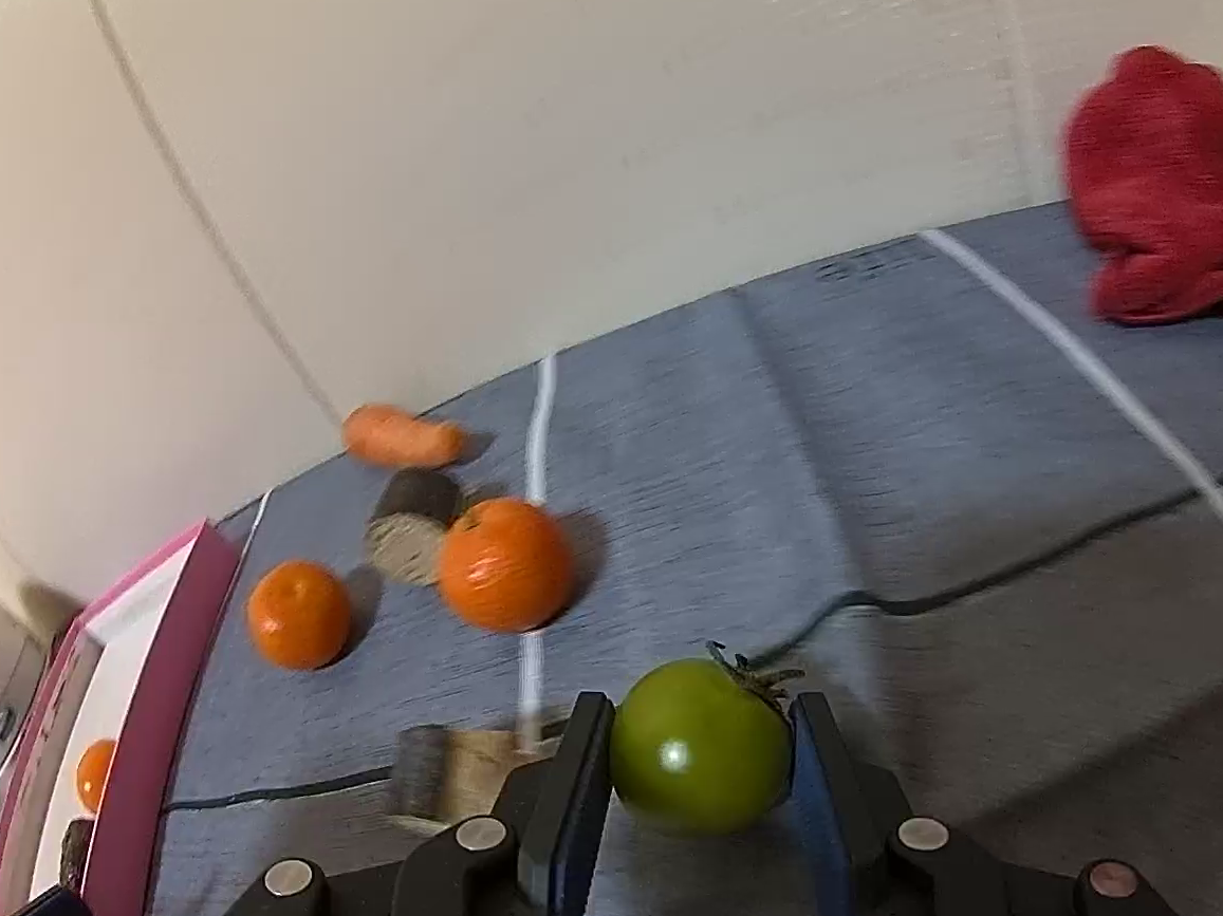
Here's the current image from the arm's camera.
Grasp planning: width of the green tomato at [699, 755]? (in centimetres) ~3.2 centimetres.
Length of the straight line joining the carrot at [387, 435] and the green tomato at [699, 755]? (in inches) ~9.1 inches.
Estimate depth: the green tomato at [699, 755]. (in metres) ~0.102 metres.
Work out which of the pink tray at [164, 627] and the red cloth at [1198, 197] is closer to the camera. The red cloth.
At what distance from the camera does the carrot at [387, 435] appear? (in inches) ~10.5 inches.
